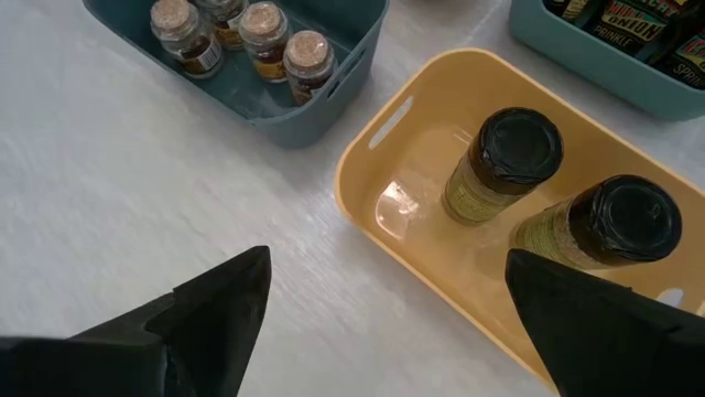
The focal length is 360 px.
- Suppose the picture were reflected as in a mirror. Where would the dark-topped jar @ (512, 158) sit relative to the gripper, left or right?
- left
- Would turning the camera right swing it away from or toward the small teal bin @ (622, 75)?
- toward
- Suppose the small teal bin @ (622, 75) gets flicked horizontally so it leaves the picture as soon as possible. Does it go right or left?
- right
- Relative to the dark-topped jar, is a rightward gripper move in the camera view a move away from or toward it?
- toward
